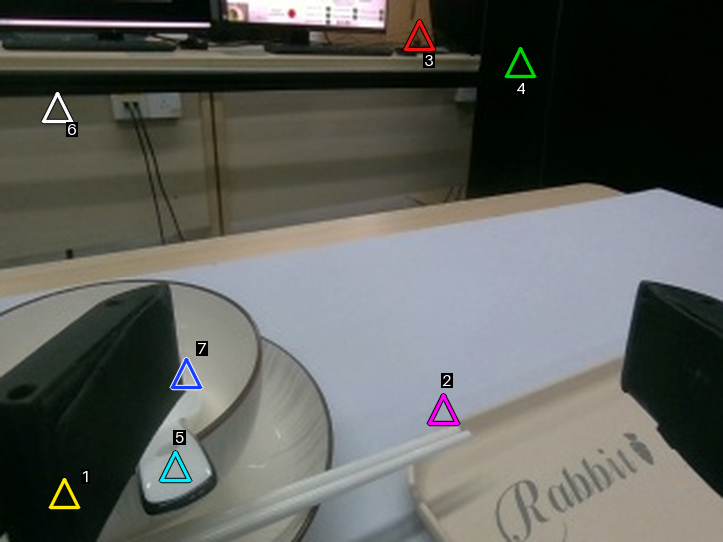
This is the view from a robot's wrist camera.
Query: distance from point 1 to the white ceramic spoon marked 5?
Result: 6.8 cm or so.
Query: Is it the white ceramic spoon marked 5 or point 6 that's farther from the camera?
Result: Point 6 lies farther out.
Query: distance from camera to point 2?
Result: Approximately 27.0 cm.
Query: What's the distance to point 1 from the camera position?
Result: Roughly 6.0 cm.
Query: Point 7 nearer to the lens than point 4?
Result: yes
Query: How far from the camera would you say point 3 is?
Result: Depth: 208.8 cm.
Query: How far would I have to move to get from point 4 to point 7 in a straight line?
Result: 141.4 cm or so.
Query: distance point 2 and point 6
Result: Close to 130.5 cm.
